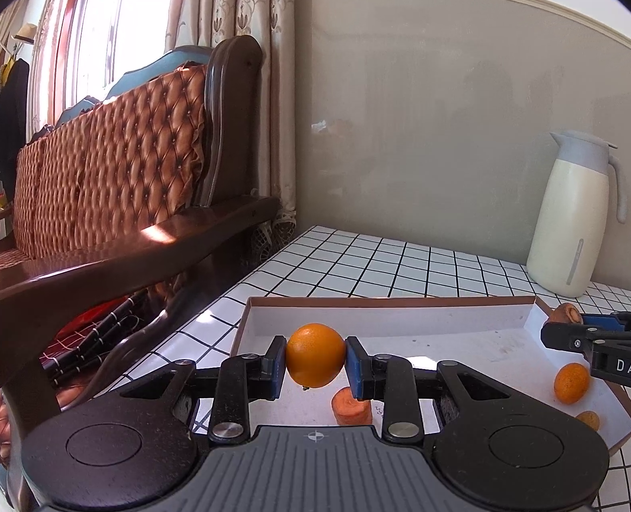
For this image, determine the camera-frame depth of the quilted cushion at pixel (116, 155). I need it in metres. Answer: 0.553 metres
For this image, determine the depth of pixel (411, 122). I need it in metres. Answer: 0.513 metres
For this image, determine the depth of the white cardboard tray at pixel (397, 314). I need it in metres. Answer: 0.284 metres
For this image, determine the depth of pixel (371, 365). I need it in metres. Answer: 0.106 metres
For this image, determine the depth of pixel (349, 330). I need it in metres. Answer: 0.288 metres
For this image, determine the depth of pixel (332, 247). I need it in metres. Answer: 0.525 metres
